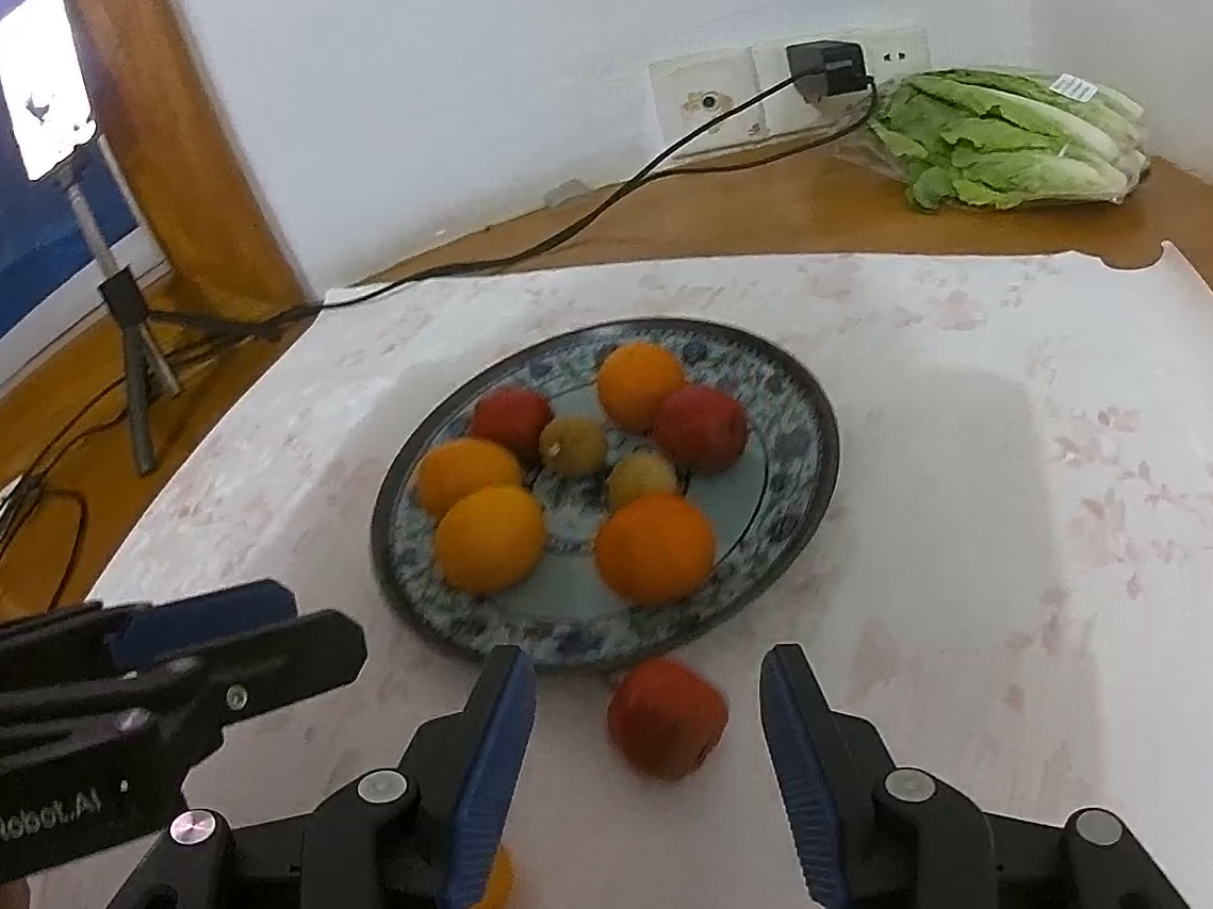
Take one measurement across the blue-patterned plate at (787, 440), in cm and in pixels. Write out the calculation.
Physical size ~ 17.2 cm
Opposite edges: (376, 577), (834, 416)
Size in the image = sqrt((834 - 376)**2 + (577 - 416)**2) = 485 px
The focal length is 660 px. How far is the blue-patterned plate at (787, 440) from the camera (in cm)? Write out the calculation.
Depth = focal length * physical size / size in the image = 660 * 17.2 / 485 = 23.4 cm
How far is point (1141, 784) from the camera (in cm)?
12.7
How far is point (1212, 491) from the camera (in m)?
0.174
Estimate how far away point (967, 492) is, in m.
0.209
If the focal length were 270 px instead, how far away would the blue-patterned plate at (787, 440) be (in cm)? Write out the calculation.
Depth = focal length * physical size / size in the image = 270 * 17.2 / 485 = 9.6 cm
